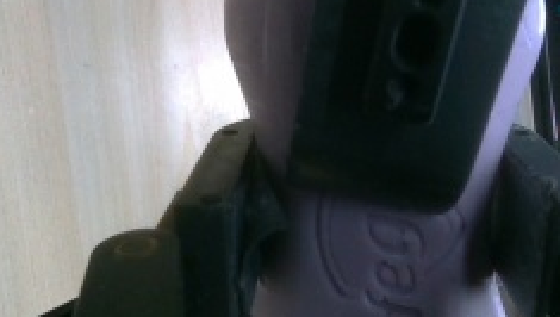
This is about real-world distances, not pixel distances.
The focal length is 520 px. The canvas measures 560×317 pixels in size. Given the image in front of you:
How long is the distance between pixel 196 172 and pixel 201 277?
0.051 feet

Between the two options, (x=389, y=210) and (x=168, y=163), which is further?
(x=168, y=163)

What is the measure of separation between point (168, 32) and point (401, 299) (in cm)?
19.7

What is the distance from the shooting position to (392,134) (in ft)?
0.226

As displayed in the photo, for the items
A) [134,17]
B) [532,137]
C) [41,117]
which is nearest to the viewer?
[532,137]

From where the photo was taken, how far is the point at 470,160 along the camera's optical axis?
69 mm

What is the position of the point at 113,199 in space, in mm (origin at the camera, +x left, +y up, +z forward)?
(65, -16, 211)

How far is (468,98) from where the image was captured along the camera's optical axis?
2.62 inches

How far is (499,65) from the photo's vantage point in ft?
0.215

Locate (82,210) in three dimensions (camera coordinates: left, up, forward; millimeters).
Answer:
(72, -19, 198)

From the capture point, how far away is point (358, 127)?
0.069 metres

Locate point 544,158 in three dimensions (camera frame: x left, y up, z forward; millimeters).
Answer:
(-42, 0, 78)

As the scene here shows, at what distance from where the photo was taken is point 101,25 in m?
0.208

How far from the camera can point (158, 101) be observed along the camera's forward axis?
23.5cm

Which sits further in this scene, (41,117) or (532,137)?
(41,117)

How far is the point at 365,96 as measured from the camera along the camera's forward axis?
67 mm

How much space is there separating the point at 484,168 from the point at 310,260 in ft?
0.098

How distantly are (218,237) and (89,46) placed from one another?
15.7 cm

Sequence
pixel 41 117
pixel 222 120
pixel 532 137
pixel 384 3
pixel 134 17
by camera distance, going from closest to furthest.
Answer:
pixel 384 3 < pixel 532 137 < pixel 41 117 < pixel 134 17 < pixel 222 120

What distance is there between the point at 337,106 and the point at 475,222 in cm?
3.0

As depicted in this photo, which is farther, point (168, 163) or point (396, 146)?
point (168, 163)

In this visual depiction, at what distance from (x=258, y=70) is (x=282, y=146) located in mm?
12

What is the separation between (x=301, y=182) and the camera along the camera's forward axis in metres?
0.075
